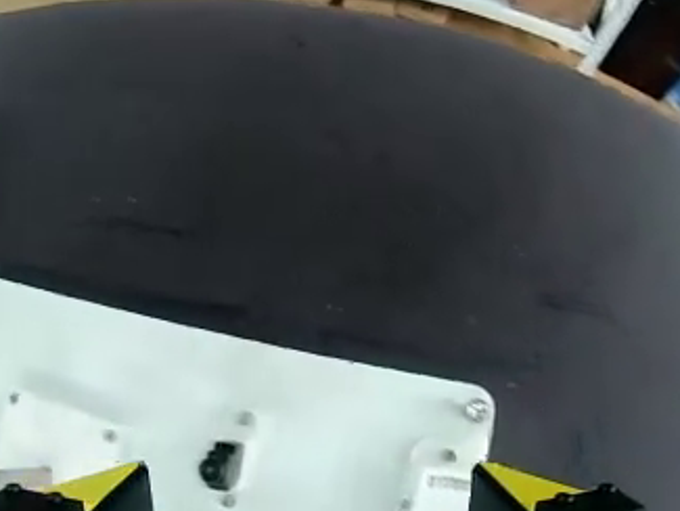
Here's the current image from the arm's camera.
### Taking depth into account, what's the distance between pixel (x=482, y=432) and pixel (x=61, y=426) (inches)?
approx 6.5 in

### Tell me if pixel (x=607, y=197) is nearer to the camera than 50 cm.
yes

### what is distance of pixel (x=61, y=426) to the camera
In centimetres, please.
It's roughly 13.8 cm from the lens.

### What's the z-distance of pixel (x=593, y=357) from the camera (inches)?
7.1 in from the camera.

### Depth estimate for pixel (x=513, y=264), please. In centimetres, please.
19.4 cm or so.

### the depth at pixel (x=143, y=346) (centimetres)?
It's 16.0 cm away.

